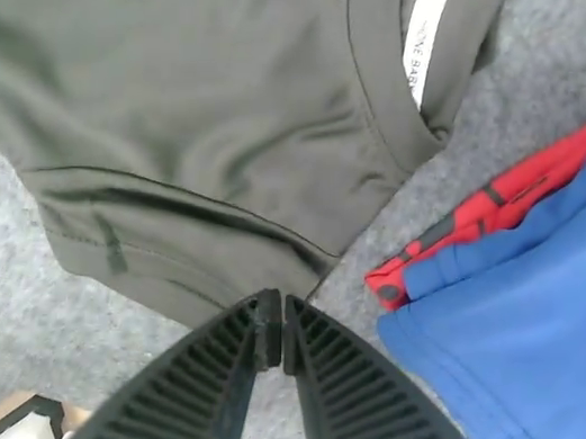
Measured point to point, the surface at (350, 417) and the surface at (507, 326) are 5.6 inches apart.
The distance from the camera to the surface at (453, 12) comes out to 8.1 inches.
Of the pair the surface at (526, 32) and the surface at (350, 417), the one farther out is the surface at (526, 32).
Measured in 3D, the distance from the surface at (453, 12) to the surface at (84, 241) is 7.3 inches.
The range from the camera to the surface at (507, 326) is 8.1 inches.
